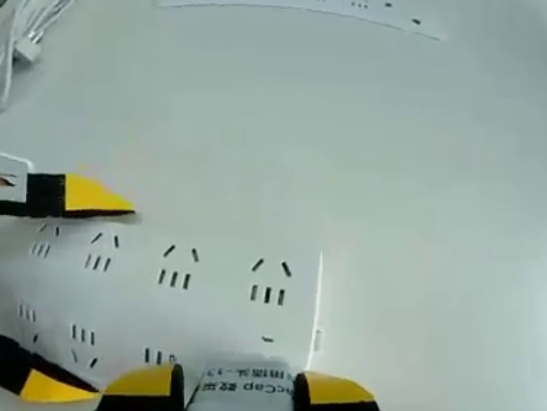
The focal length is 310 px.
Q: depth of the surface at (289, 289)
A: 14.0 cm.
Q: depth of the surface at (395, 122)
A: 20.5 cm.
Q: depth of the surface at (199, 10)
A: 25.1 cm.
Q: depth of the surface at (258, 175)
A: 18.9 cm.
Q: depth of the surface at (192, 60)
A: 22.5 cm.
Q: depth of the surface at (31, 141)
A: 20.3 cm.
